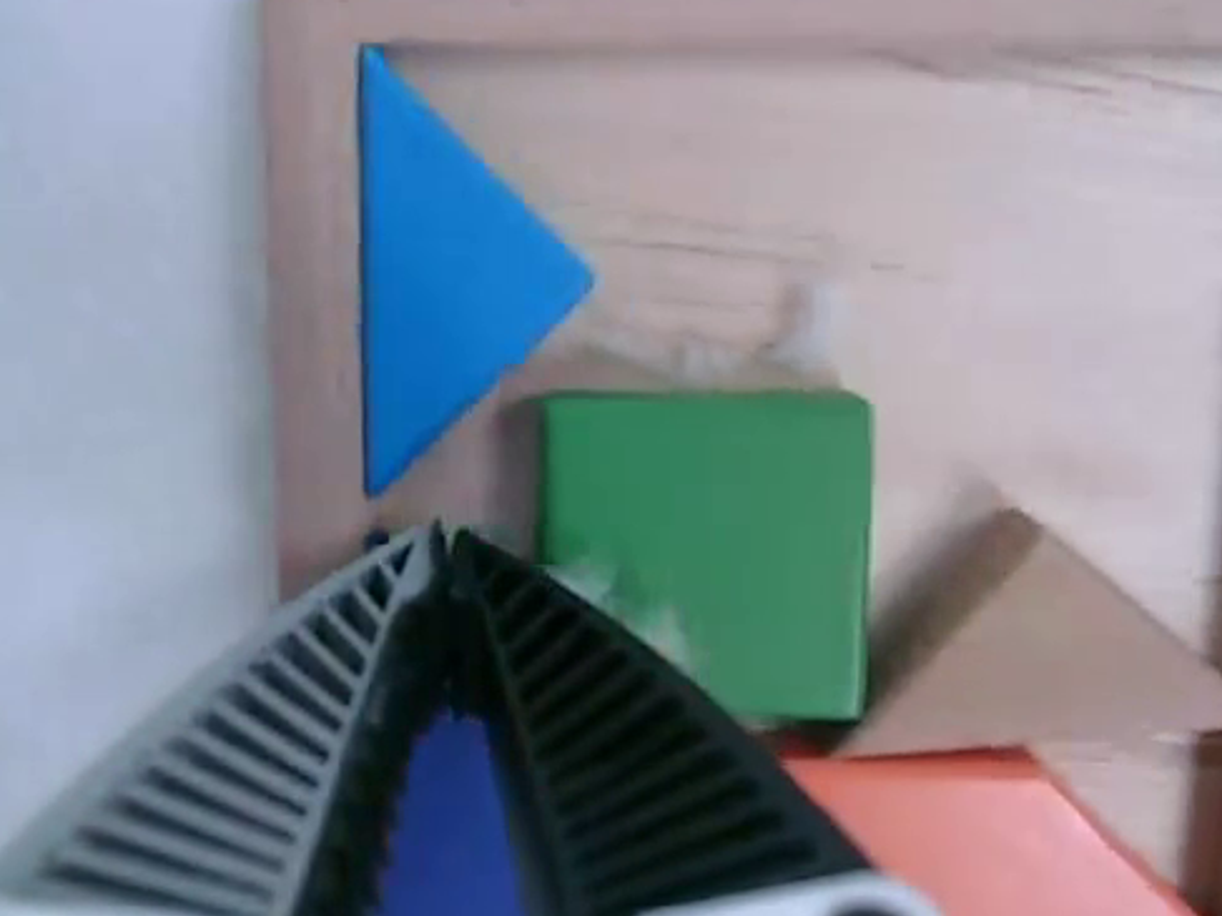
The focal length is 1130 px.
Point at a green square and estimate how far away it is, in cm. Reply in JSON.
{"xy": [723, 503], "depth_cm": 12.0}
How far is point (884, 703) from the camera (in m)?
0.12
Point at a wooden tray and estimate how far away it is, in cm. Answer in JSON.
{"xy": [1030, 156], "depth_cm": 12.0}
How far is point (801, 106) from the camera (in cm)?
12.2
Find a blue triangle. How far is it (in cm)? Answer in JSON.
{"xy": [467, 287], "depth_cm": 11.6}
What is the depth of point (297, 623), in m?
0.10
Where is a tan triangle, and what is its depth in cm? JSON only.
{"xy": [1030, 651], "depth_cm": 12.3}
